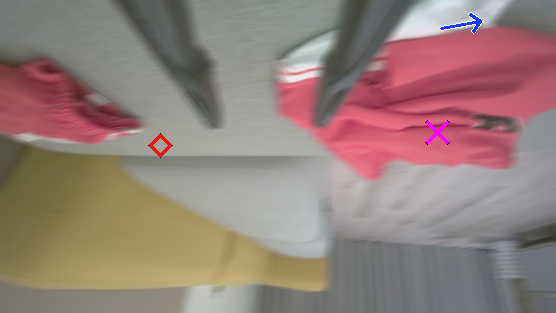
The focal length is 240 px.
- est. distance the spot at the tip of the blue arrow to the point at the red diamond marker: 40 cm
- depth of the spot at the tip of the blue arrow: 14 cm
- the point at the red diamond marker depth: 38 cm
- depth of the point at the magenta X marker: 20 cm
